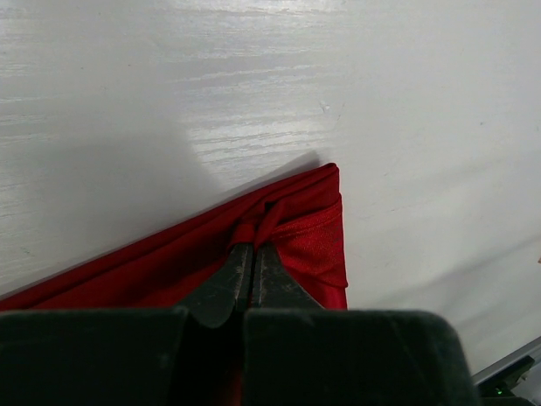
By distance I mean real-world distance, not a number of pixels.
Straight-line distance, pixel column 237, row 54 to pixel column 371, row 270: 6 in.
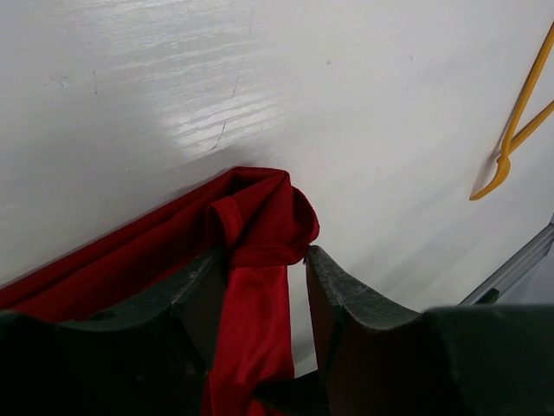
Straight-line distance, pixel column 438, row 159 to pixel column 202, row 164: 8 in.
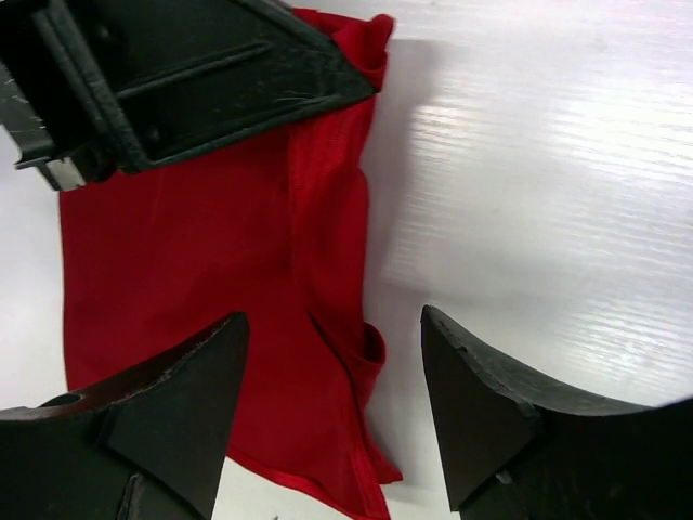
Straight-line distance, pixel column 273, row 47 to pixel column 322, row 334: 4 in.
